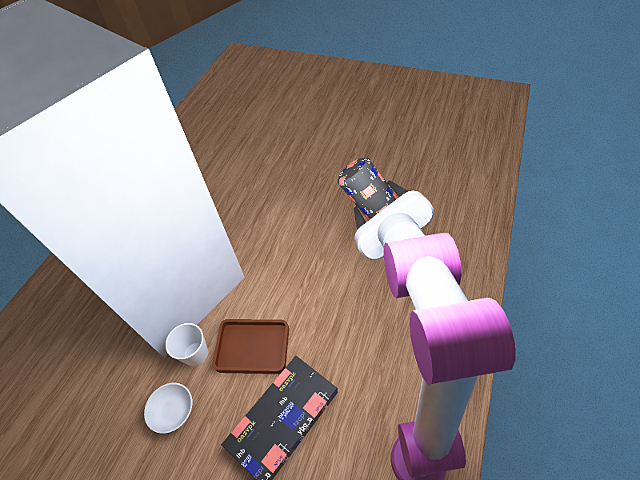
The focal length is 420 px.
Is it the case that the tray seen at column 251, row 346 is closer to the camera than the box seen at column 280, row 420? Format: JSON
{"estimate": false}
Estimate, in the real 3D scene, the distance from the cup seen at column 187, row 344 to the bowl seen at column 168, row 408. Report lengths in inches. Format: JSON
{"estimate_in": 5.4}
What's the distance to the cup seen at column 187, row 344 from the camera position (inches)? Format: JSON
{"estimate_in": 37.3}
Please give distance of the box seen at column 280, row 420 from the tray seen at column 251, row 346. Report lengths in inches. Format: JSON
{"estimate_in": 7.3}
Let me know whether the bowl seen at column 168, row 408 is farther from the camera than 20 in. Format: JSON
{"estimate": true}
